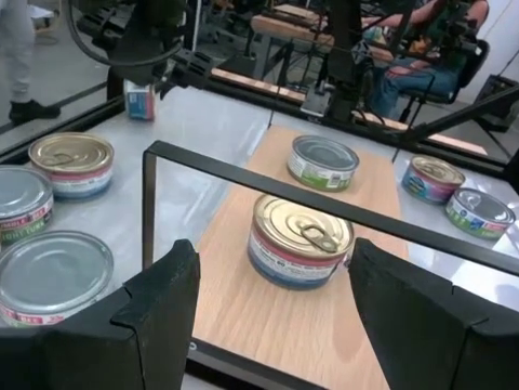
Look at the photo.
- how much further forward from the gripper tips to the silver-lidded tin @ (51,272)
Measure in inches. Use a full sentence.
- The silver-lidded tin @ (51,272) lies ahead of the gripper tips, along the gripper axis, by 5.6 in.
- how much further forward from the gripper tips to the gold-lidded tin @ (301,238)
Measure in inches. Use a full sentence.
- The gold-lidded tin @ (301,238) lies ahead of the gripper tips, along the gripper axis, by 6.2 in.
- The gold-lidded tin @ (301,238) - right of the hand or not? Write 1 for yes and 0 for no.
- 1
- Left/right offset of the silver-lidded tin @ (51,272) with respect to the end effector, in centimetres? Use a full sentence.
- The side-to-side move that centers the gripper on the silver-lidded tin @ (51,272) is 16.1 cm to the left.
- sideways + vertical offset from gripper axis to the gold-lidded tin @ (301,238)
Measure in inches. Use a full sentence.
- In the gripper's own frame, pointing the fingers straight at the gold-lidded tin @ (301,238) calls for a shift of 1.5 in to the right and 2.8 in down.
